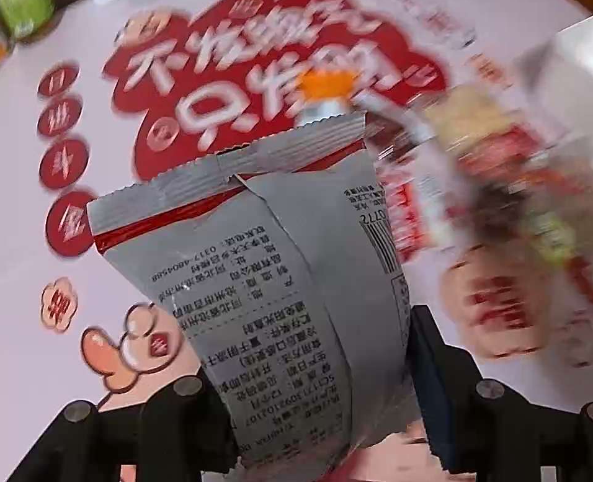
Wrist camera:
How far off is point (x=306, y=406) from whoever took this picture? I'd say 8.7 cm.
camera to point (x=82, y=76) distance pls It's about 34.3 cm away.
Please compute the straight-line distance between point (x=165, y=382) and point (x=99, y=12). About 47.6 cm, straight-line.
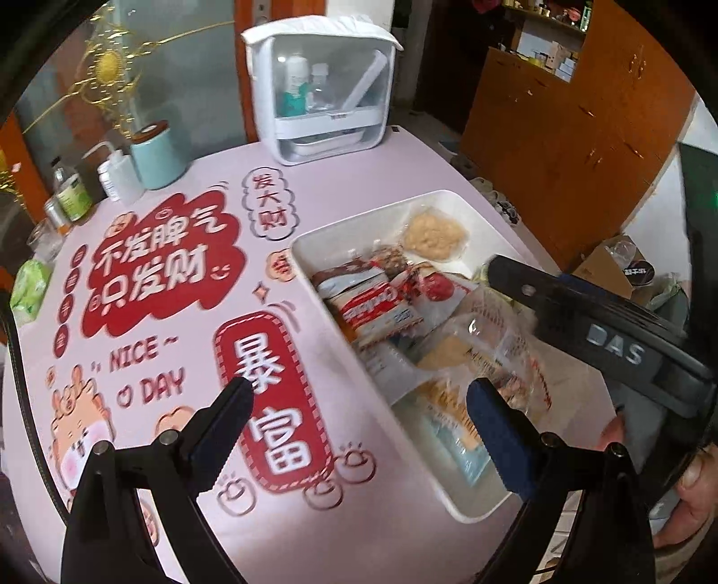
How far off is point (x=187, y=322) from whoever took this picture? I'd say 30.8 cm.
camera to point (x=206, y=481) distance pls It's about 6.6 cm away.
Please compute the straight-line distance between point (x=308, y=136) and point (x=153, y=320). About 41.0 cm, straight-line.
